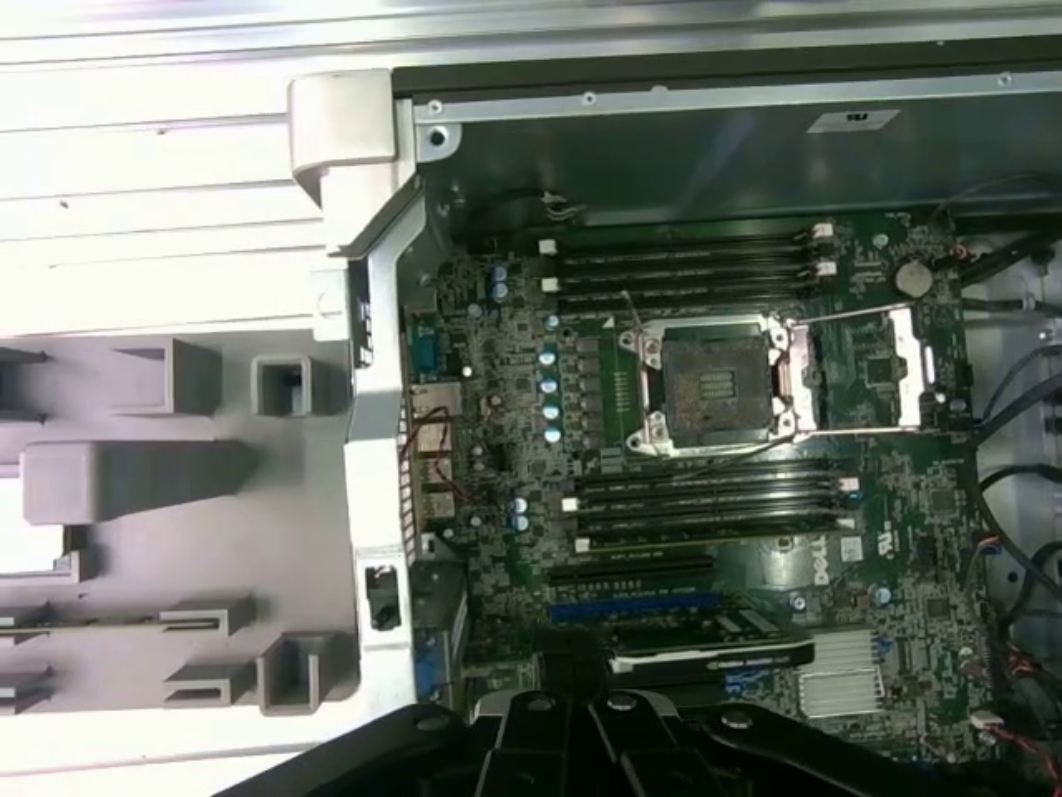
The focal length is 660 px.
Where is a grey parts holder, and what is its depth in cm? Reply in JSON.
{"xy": [171, 377], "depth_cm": 33.0}
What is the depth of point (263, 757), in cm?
36.4
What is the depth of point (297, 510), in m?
0.367
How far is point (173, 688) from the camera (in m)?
0.345
